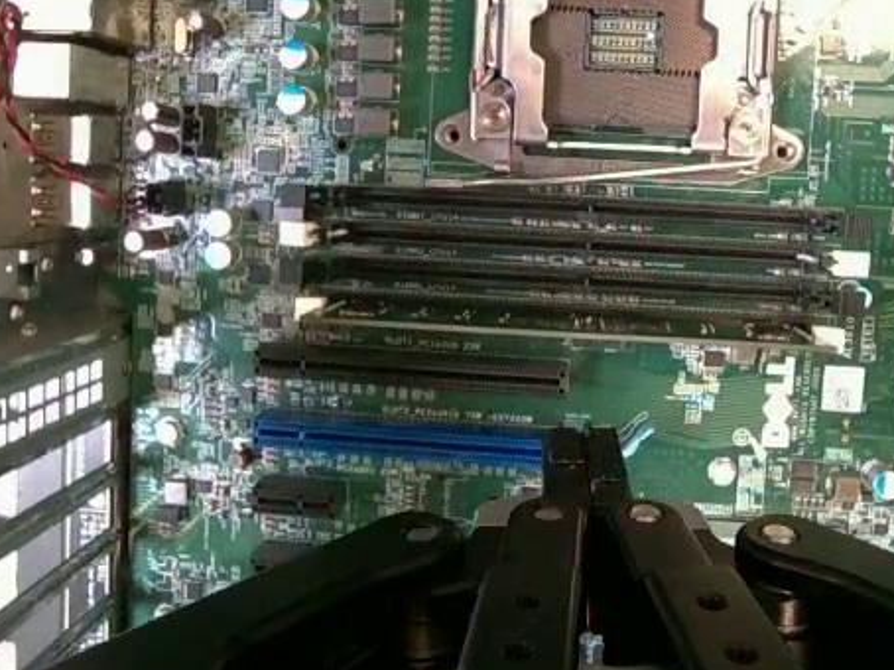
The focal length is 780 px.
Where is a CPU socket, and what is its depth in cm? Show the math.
Location: (625, 36)
Edges: (475, 35), (774, 35)
Size in the image = 774 − 475 = 299 px
Physical size ≈ 8.2 cm
Distance = focal length × physical size / size in the image = 780 × 8.2 / 299 = 21.4 cm
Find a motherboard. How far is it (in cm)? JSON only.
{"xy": [615, 119], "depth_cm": 21.6}
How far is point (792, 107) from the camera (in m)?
0.216
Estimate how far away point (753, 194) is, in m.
0.218
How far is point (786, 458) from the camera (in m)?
0.222
